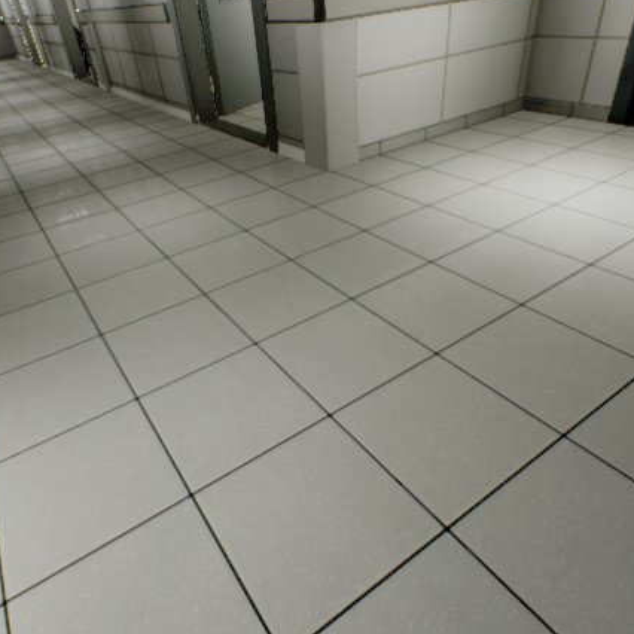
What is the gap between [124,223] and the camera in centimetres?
306

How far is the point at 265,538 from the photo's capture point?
1252mm

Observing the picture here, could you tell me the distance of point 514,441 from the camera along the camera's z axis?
4.81ft

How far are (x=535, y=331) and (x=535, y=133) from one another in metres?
2.81

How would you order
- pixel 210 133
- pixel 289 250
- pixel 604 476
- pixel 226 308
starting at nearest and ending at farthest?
pixel 604 476 < pixel 226 308 < pixel 289 250 < pixel 210 133

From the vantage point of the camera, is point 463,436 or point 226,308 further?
point 226,308

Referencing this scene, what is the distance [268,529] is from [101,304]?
1486 mm

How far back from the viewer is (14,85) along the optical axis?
9540 millimetres

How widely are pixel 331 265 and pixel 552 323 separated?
3.38 feet

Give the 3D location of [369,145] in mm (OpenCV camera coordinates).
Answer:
(405, -1351, 3751)

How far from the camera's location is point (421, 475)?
138 cm

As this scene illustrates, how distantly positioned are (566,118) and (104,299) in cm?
416

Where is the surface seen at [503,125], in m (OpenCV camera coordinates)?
(1.63, -1.69, 4.27)

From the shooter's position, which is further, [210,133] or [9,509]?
[210,133]

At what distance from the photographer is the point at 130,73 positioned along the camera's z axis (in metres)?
6.58

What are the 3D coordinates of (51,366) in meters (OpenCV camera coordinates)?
(-1.09, 0.20, 1.89)

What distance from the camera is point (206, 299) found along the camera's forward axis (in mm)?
2231

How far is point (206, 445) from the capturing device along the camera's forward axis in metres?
1.51

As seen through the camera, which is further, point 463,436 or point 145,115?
point 145,115

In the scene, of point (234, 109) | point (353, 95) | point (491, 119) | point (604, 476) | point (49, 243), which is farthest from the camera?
point (234, 109)

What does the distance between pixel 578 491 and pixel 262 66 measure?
3651 millimetres

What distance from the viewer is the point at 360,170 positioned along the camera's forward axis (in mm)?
3580

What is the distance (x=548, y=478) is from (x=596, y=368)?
0.55 metres
